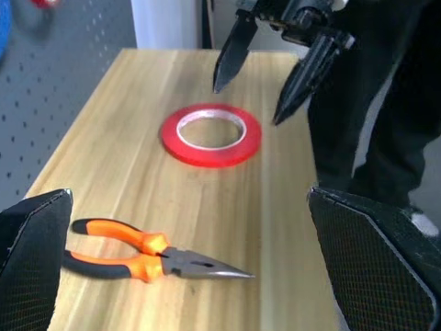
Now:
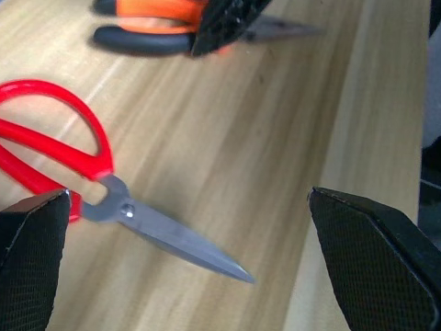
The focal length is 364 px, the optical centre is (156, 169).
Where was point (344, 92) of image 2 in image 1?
[262, 278]
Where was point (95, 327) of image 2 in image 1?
out of view
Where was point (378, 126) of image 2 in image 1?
[298, 303]
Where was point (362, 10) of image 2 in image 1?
[261, 184]
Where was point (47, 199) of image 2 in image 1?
on the gripper
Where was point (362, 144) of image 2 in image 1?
[289, 329]
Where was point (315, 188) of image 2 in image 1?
on the gripper
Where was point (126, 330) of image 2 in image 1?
out of view
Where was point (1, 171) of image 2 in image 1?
out of view
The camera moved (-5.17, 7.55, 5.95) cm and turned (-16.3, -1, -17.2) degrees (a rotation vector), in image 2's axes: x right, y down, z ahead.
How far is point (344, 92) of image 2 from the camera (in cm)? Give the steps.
In image 1: (262, 278)
Lens distortion: small
With the camera's turn undone = (262, 278) rotated by (16.3, 1, 17.2) degrees = (243, 199)
Shift in y = 199 - 92 = 107 px
Pixels from centre = 199 - 169 = 30 px
Depth = (focal length * move down - pixels from centre * move ahead) / shift = (364 * 7.55 - 30 * 5.95) / 107 = (2748.2 - 178.5) / 107 = 2569.7 / 107 = 24.0 cm
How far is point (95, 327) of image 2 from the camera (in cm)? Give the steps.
In image 1: out of view, so can't triangulate
Depth ~ 14.7 cm
